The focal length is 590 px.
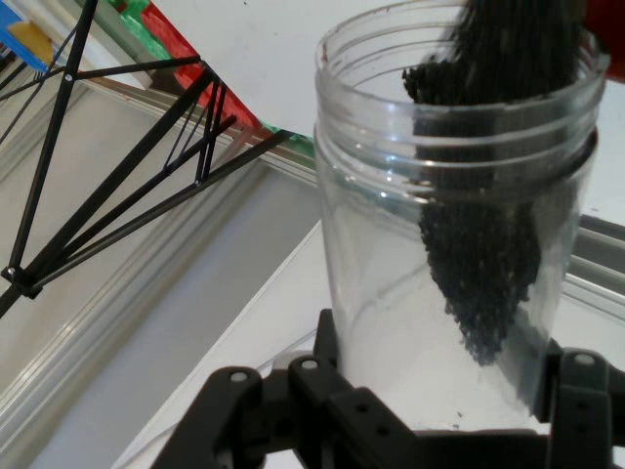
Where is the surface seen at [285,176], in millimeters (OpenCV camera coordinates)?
(-51, -111, 1115)

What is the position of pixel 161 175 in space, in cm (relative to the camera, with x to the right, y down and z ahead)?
(-26.5, -10.4, 103.9)

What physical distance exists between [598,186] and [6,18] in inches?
80.87

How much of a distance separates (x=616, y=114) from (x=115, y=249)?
3.815ft

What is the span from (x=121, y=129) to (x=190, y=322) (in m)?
1.054

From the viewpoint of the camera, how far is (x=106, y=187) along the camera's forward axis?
89.3cm

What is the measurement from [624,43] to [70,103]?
8.316 feet

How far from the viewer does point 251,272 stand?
3.249 feet

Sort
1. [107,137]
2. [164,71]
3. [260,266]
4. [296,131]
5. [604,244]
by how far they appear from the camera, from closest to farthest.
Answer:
[604,244]
[296,131]
[260,266]
[164,71]
[107,137]

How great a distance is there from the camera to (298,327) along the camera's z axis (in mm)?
833

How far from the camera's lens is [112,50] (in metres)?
1.230

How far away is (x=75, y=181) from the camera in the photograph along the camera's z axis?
1.839m

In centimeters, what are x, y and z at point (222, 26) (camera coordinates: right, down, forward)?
(-9.3, -21.5, 61.5)

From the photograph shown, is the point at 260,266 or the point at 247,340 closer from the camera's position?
the point at 247,340

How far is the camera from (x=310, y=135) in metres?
0.717

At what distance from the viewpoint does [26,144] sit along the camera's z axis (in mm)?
2538

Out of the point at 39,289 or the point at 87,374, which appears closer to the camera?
the point at 39,289

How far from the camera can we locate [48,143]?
867 millimetres

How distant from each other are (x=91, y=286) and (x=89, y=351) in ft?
0.826

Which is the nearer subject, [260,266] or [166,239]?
[260,266]

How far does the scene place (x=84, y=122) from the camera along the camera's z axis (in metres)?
2.152

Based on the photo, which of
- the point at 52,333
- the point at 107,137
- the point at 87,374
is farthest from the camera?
the point at 107,137

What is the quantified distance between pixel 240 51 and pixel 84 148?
1.501m
